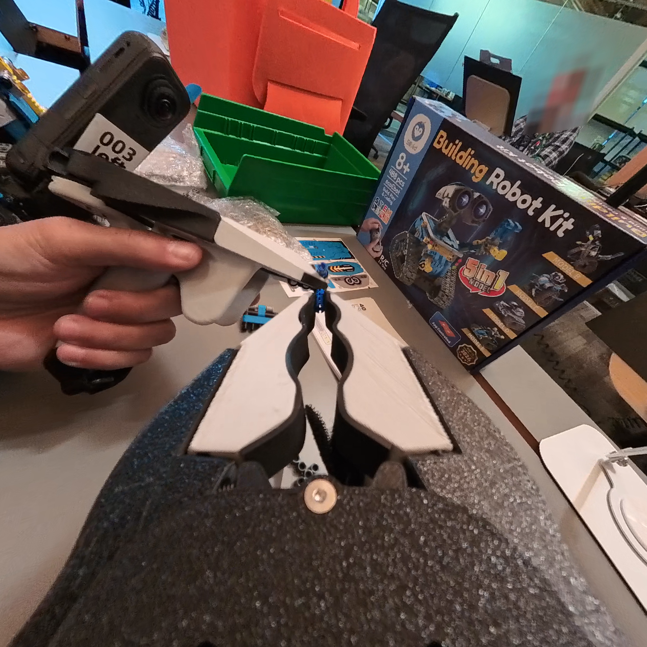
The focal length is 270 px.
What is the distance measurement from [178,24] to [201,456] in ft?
2.844

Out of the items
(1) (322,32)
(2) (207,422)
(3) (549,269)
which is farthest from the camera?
(1) (322,32)

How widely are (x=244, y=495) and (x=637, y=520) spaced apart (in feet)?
1.613

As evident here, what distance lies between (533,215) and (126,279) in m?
0.366

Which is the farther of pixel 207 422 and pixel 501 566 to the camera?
pixel 207 422

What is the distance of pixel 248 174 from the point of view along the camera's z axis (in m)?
0.368

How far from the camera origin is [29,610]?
0.139 metres

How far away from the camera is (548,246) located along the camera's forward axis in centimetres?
27.7

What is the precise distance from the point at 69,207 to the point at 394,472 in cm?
22.4

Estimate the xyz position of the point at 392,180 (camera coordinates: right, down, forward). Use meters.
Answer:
(0.108, -0.225, 0.427)

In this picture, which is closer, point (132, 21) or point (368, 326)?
point (368, 326)

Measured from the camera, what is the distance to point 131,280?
157mm

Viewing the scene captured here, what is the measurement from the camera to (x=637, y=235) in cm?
22.8

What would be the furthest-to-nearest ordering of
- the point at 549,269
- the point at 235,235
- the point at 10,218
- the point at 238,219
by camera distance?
the point at 238,219 > the point at 549,269 > the point at 10,218 > the point at 235,235

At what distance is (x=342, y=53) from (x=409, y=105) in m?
0.256

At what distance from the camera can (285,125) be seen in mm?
528

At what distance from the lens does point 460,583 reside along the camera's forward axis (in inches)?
1.63

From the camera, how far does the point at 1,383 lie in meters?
0.194

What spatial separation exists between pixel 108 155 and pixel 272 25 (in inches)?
16.98

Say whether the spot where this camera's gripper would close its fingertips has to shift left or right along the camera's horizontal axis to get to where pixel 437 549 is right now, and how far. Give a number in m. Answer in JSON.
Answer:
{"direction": "right", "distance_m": 0.020}

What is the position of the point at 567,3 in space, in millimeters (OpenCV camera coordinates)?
(2475, -3239, 2748)

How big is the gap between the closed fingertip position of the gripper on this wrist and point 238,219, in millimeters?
250

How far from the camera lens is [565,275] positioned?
271 mm

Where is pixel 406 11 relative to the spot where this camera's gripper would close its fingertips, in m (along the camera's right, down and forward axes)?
(0.294, -1.093, 0.811)

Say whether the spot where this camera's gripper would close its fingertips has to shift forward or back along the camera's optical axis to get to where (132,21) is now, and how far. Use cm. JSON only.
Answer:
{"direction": "forward", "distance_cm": 82.2}

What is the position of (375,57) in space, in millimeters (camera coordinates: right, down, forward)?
(198, -1003, 1025)

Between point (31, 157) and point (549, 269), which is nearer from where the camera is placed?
point (31, 157)
